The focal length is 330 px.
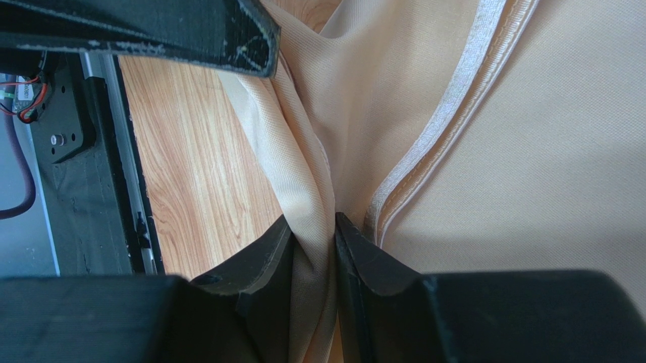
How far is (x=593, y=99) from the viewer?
0.102 m

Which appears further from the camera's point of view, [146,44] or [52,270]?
[52,270]

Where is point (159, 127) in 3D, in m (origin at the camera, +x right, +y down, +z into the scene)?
(-0.108, -0.036, 0.219)

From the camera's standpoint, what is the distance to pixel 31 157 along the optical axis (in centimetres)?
31.8

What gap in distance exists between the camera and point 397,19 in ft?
0.425

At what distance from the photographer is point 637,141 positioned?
0.098m

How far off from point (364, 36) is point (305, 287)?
10.1 centimetres

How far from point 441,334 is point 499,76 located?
4.35 inches

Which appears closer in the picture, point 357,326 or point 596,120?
point 357,326

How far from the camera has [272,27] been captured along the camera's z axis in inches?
2.99

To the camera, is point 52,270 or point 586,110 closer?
point 586,110

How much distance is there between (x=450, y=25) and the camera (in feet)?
0.397

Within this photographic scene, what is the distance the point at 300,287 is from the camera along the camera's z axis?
120 mm

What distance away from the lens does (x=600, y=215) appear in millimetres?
103

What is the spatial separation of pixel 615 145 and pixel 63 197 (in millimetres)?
375

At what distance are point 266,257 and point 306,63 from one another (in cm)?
8.1

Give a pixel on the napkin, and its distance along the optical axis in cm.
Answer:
[531, 189], 11.2 cm

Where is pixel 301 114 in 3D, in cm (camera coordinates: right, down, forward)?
(-0.7, -2.6, 12.6)
